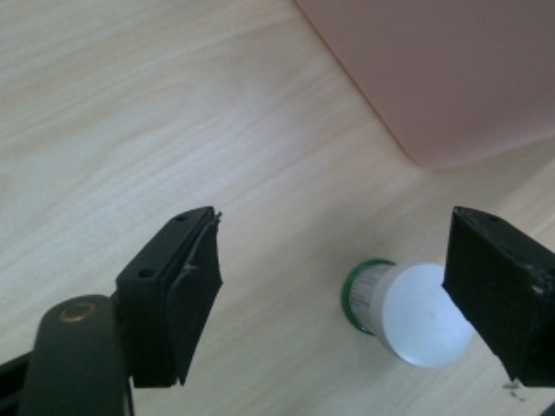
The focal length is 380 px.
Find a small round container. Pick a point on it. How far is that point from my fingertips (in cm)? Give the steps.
Where the fingertips would meet: pixel (328, 233), depth ≈ 11.4 cm
Small round container: pixel (399, 307), depth ≈ 14.3 cm
Ahead = object depth − fingertip depth = 14.3 − 11.4 = 2.9 cm
Right of the fingertips ≈ 3.0 cm
Down from the fingertips ≈ 3.0 cm
Distance = √(ahead² + right² + down²) = √(2.9² + 3.0² + 3.0²) = 5.1 cm
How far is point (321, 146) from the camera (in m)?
0.201
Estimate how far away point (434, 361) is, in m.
0.144
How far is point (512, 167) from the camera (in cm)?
22.3
